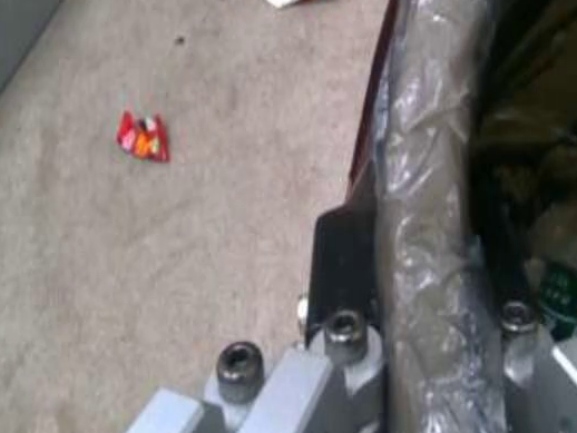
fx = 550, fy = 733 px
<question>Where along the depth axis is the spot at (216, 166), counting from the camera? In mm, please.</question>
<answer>Approx. 708 millimetres</answer>
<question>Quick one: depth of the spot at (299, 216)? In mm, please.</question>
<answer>Approx. 645 millimetres</answer>
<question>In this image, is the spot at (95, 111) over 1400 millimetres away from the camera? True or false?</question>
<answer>False</answer>
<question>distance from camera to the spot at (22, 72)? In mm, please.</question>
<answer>Approx. 836 millimetres</answer>
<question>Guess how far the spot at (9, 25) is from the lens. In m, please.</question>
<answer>Approx. 0.800 metres</answer>
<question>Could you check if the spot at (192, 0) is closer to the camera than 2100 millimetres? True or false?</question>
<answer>True</answer>
